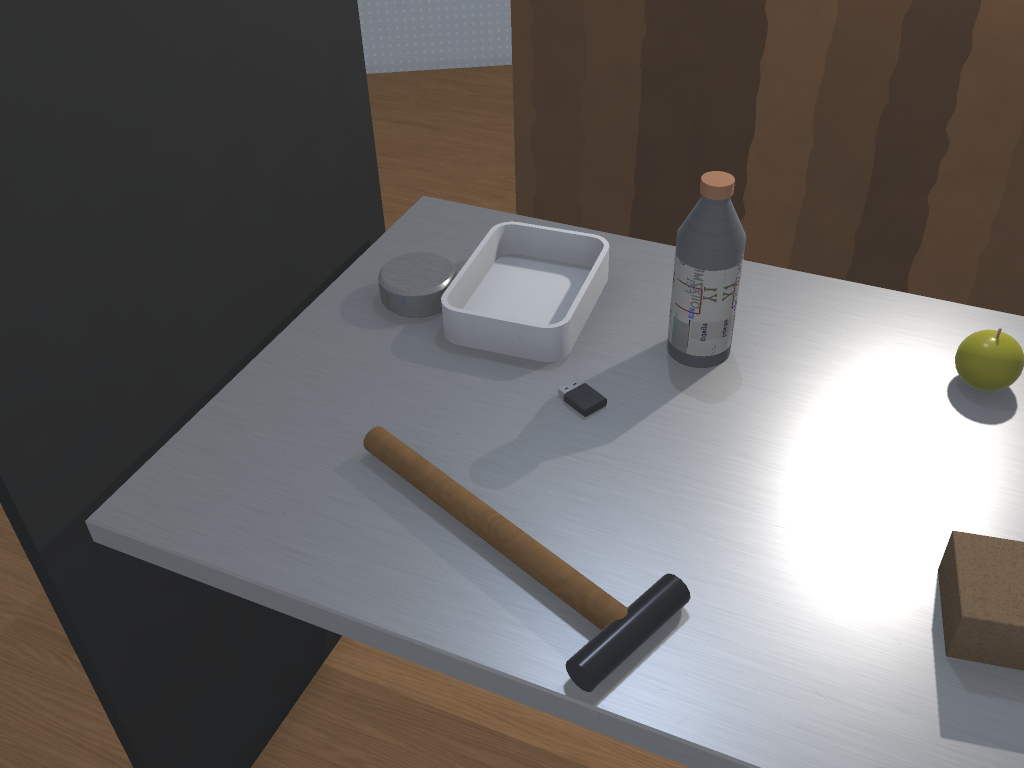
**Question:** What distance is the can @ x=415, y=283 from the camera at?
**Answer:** 106.2 cm

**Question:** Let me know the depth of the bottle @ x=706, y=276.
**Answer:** 92.5 cm

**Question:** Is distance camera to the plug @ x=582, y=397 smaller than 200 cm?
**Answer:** Yes

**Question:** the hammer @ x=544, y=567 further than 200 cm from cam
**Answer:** No

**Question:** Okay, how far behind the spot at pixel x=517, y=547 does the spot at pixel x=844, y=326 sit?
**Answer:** 25.4 cm

